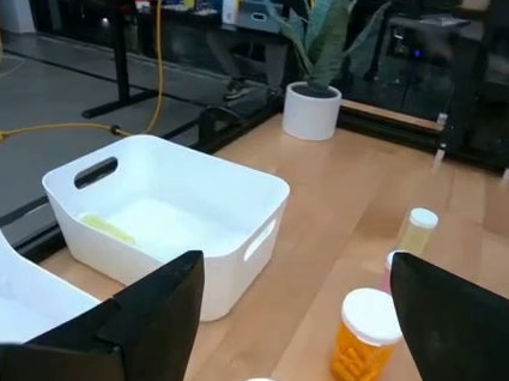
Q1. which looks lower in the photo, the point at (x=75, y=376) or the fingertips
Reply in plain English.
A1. In the photo, the point at (x=75, y=376) appears lower than the fingertips.

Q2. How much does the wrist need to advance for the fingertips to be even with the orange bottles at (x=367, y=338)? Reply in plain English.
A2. The orange bottles at (x=367, y=338) lies ahead of the gripper tips, along the gripper axis, by 11 centimeters.

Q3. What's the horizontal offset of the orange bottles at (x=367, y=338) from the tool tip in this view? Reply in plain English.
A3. The off-center distance of the orange bottles at (x=367, y=338) from the gripper centerline is 6 centimeters right.

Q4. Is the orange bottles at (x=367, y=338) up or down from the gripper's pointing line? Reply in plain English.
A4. To aim directly at the orange bottles at (x=367, y=338), the end effector must shift, in its own frame, down.

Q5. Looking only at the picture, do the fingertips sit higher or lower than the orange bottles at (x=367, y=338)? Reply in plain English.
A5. The fingertips are higher in the picture.

